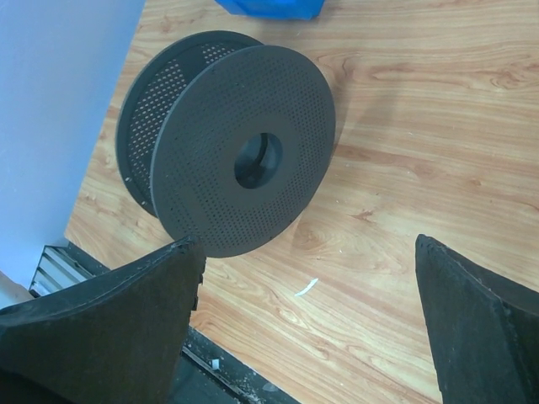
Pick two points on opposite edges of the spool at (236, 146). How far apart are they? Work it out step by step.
Physical span ≈ 20.0 cm
Endpoints: (128, 92), (318, 187)
Span in pixels = √((318 - 128)² + (187 - 92)²) = 212 px
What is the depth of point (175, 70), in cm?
30.0
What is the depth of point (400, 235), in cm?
35.0
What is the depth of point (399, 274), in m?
0.343
